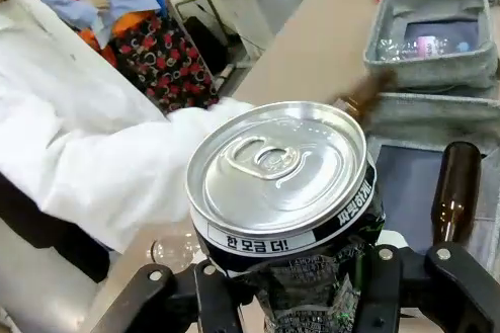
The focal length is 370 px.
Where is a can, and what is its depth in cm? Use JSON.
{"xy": [287, 210], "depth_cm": 9.3}
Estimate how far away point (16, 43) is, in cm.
47.5
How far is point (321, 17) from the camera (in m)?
0.932
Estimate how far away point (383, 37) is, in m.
0.675
